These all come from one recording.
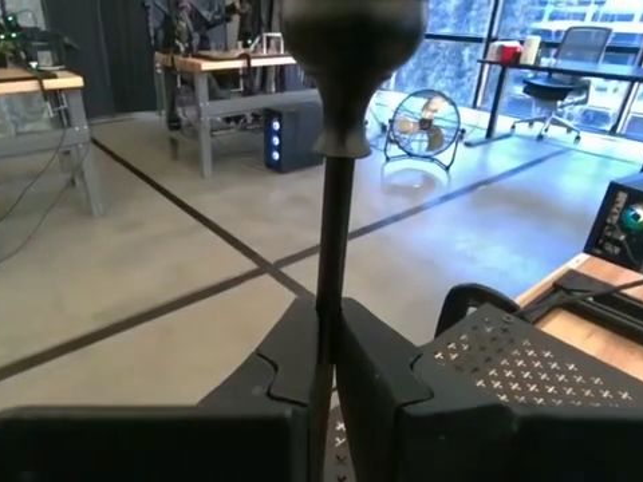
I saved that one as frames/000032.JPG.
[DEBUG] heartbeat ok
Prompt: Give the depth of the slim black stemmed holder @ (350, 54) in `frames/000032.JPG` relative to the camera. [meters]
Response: 0.08

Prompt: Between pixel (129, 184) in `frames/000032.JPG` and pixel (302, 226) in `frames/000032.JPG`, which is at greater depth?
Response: pixel (129, 184) in `frames/000032.JPG`

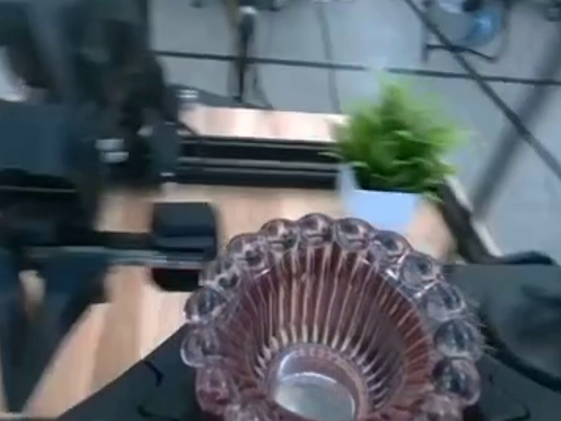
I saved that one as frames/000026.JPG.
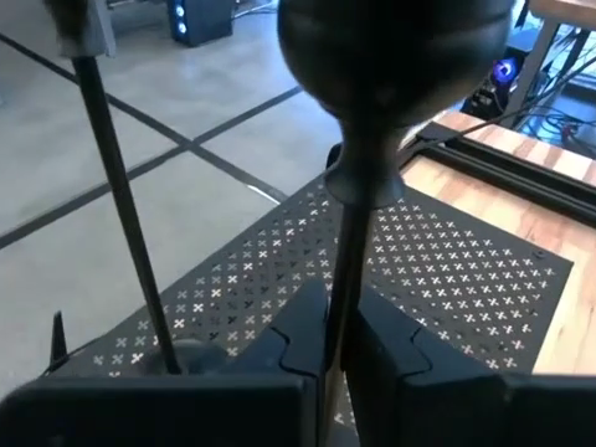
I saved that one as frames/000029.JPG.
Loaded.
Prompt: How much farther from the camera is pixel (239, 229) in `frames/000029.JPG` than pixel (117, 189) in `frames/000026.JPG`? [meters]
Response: 1.23

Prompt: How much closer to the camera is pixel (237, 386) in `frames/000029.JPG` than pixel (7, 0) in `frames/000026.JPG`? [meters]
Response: 0.21

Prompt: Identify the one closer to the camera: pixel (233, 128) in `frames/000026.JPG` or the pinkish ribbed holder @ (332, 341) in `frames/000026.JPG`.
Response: pinkish ribbed holder @ (332, 341) in `frames/000026.JPG`

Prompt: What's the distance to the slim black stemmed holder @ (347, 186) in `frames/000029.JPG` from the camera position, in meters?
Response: 0.07

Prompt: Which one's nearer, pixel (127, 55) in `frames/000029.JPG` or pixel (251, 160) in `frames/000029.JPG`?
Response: pixel (251, 160) in `frames/000029.JPG`

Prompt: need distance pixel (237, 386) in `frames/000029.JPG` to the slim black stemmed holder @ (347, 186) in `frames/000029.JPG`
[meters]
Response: 0.05

